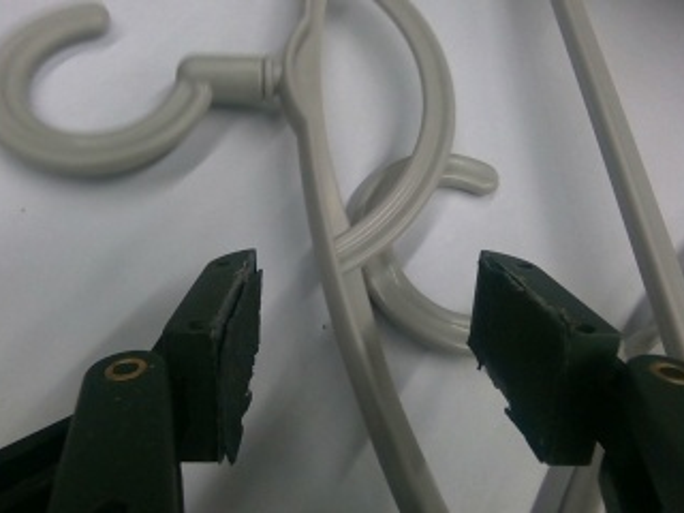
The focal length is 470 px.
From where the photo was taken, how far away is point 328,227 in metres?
0.135

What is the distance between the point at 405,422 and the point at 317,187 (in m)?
0.070

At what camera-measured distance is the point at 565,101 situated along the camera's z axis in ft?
0.589

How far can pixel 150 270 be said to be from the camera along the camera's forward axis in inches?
4.97

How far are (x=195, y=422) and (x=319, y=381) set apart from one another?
0.187 ft

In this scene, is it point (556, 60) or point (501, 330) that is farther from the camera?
point (556, 60)

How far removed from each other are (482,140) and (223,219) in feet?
0.308

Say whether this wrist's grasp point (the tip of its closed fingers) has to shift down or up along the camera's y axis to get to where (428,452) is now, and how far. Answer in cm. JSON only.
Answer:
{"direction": "down", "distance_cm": 4.3}

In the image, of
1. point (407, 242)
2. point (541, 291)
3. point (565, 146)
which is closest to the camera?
point (541, 291)

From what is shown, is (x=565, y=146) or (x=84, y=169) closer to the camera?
(x=84, y=169)

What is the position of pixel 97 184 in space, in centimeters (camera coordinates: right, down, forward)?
(-7.2, -2.1, 13.3)

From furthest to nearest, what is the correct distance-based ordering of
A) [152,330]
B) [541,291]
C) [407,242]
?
[407,242]
[152,330]
[541,291]

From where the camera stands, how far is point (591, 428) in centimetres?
7.2

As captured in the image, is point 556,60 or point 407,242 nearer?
point 407,242

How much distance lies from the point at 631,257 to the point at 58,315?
176mm

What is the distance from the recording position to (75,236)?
12.6cm

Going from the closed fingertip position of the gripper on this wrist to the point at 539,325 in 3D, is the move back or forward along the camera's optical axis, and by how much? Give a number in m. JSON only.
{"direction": "back", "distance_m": 0.038}

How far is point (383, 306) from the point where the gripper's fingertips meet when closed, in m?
0.020

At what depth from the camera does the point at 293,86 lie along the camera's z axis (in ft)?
0.492

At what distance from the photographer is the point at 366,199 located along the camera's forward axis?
145 mm

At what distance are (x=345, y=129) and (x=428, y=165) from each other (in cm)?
3.0

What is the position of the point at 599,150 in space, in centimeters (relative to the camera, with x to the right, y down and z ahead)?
(9.5, -3.9, 17.3)

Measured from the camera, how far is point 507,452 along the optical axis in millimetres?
125

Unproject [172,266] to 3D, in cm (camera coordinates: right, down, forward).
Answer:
(-4.7, 0.3, 12.8)

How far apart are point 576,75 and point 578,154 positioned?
39mm

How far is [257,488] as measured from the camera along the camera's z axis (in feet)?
0.364

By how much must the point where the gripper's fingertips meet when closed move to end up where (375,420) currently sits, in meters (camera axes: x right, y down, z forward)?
(0.002, 0.034, 0.005)
